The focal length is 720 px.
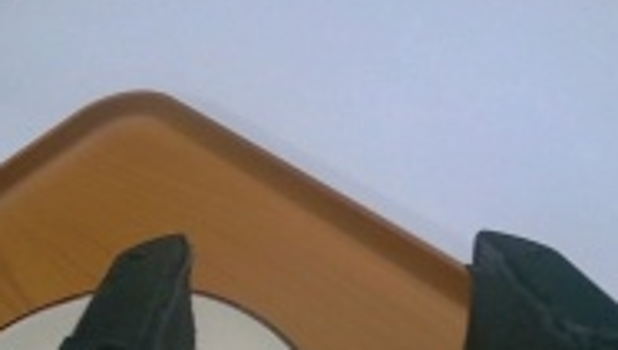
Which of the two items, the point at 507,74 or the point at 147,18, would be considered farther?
the point at 147,18

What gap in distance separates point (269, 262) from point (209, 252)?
0.083 feet

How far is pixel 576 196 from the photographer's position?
0.885 feet

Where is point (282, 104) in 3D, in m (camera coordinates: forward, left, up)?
(0.338, 0.013, 0.032)

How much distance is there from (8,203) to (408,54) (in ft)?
0.65

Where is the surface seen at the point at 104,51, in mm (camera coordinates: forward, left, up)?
(399, 114, 68)

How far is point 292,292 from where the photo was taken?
0.836ft

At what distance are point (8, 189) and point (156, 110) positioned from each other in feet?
0.25

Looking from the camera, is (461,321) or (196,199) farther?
(196,199)

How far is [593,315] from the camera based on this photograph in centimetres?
7.7

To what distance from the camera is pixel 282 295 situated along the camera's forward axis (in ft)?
0.84

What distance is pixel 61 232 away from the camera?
29.8 centimetres

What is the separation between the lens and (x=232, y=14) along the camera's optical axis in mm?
402

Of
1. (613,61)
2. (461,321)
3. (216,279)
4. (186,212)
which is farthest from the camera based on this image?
(613,61)

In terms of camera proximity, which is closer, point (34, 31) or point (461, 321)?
point (461, 321)

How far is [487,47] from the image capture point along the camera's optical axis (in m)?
0.34

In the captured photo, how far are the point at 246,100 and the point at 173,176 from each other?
57 mm

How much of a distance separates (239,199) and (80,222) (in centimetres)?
7.0

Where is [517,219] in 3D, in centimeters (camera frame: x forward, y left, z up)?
(26.7, -7.6, -1.7)

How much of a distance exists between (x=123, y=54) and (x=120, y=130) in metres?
0.07

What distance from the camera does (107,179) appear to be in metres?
0.32

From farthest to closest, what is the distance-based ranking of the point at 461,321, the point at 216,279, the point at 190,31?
the point at 190,31, the point at 216,279, the point at 461,321

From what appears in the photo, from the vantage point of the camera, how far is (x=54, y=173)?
328 mm
